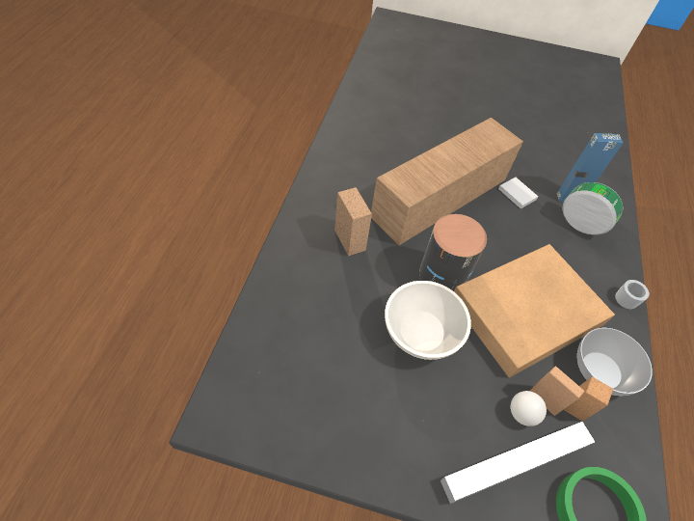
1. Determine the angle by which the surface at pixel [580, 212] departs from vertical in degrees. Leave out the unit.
0
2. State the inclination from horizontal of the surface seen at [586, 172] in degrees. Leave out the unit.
90
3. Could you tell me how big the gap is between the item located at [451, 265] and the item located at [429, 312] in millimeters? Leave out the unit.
11
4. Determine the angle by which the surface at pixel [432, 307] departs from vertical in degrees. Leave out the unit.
42
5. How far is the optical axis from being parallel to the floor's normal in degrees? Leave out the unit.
35
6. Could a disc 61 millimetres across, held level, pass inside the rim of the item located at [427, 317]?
yes
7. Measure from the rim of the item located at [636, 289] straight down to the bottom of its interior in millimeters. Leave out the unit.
23
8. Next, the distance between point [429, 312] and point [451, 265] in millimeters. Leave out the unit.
82
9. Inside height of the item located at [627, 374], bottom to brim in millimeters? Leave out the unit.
38
